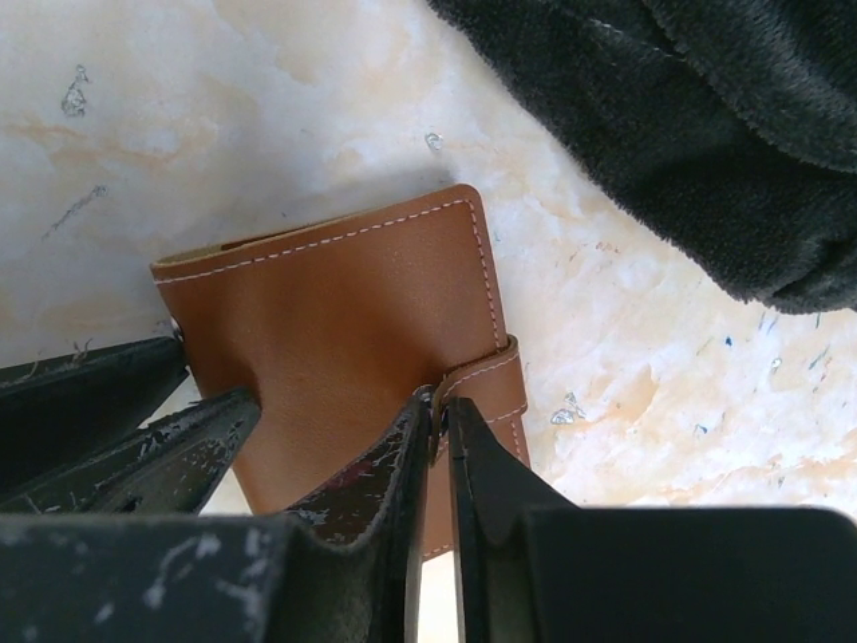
The gap from the gripper tips to the wallet is around 3.4 cm.
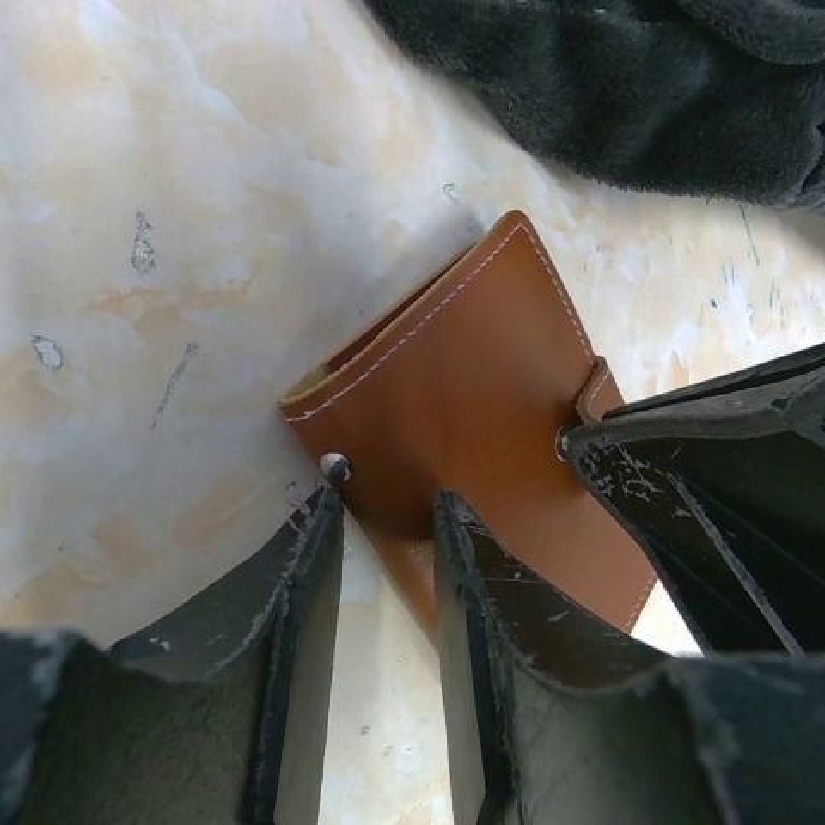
The gap from the gripper tips to the wallet is around 2.4 cm.
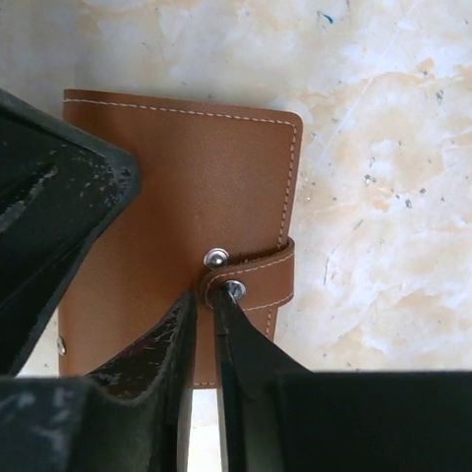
The gap from the gripper tips to the small brown leather card holder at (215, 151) is around 5.0 cm.
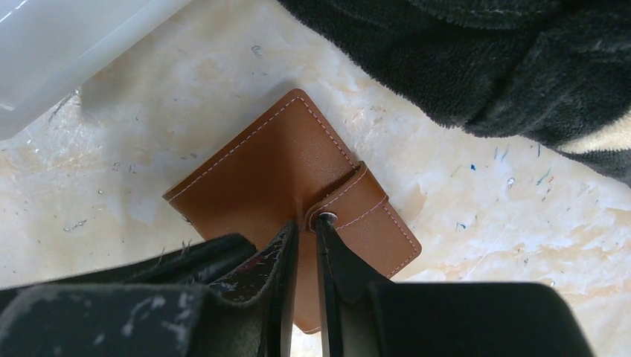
The gap from the gripper tips to the wallet is around 2.5 cm.
